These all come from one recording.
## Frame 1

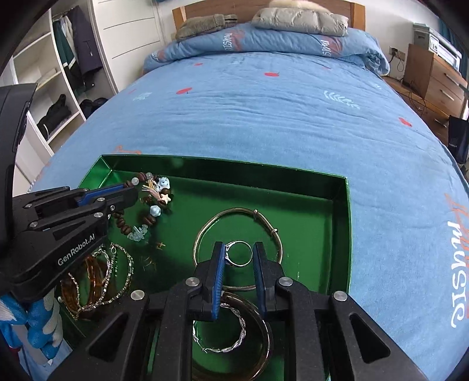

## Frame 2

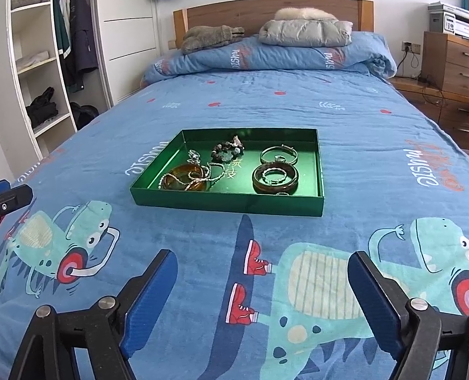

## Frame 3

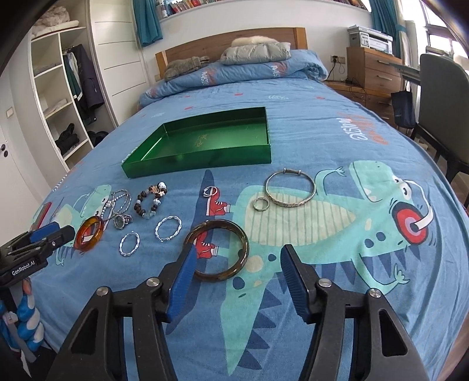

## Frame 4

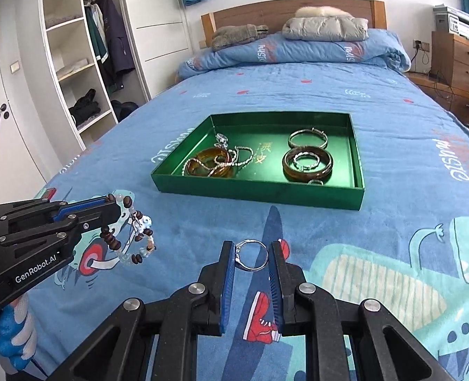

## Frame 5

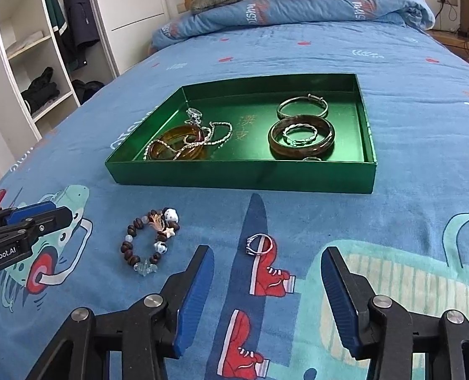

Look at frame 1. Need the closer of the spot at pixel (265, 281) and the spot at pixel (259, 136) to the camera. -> spot at pixel (265, 281)
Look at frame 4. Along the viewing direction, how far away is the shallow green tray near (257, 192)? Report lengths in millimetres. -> 259
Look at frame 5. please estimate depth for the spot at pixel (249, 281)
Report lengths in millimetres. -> 178
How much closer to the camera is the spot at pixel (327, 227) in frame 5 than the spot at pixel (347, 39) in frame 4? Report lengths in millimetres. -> 707
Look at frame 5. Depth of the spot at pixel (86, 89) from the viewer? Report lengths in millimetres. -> 1377
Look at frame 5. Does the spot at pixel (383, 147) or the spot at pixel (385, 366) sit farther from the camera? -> spot at pixel (383, 147)
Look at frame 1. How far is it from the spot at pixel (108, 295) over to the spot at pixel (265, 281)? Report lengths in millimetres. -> 149
